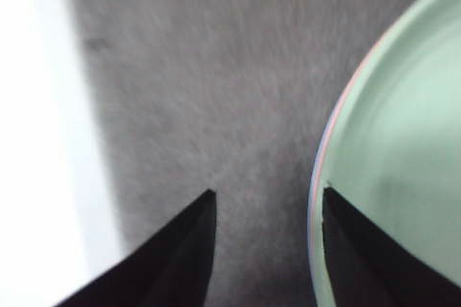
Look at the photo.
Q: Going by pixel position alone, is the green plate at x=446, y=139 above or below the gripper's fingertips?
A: above
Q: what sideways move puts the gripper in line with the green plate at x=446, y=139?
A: right 6.9 centimeters
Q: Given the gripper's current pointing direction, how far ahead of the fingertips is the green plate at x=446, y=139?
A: 5.0 centimeters
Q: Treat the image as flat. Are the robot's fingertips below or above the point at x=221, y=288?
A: above
